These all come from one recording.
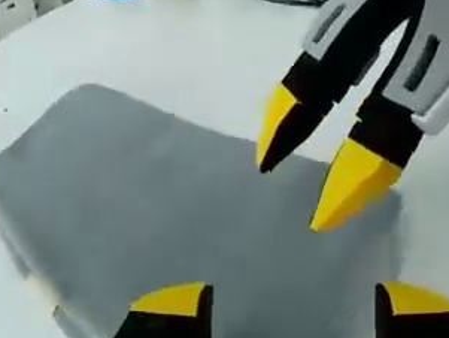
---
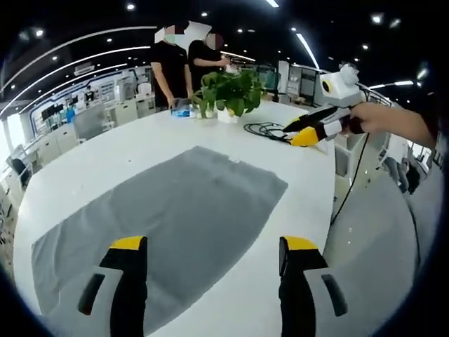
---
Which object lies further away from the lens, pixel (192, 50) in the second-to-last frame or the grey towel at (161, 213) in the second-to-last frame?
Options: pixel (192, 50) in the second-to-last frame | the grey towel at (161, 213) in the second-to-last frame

pixel (192, 50) in the second-to-last frame

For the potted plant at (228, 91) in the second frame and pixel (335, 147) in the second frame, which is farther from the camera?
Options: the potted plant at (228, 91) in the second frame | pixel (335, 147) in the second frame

pixel (335, 147) in the second frame

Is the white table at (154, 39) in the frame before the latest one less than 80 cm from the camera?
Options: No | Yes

Yes

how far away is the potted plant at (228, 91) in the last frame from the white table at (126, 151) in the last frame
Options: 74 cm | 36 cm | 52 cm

52 cm

